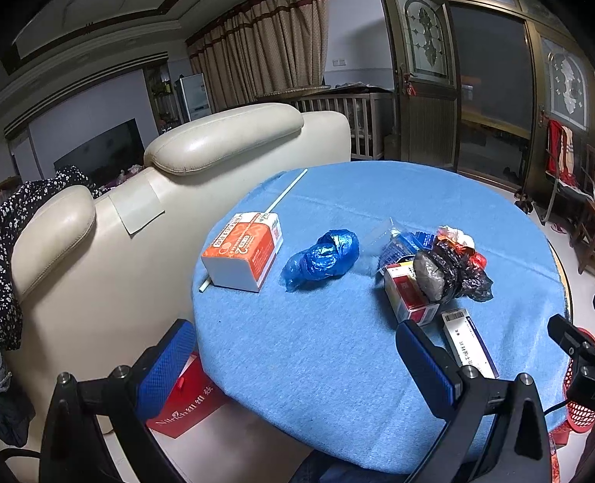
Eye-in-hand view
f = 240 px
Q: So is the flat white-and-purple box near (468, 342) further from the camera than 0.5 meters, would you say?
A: No
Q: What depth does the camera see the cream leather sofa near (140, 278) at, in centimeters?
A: Around 49.8 centimeters
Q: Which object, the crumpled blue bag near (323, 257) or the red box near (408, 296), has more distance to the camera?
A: The crumpled blue bag
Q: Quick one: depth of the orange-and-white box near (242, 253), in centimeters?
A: Around 34.5 centimeters
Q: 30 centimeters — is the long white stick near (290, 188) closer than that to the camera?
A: No
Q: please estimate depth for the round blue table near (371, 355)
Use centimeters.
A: Around 26.0 centimeters
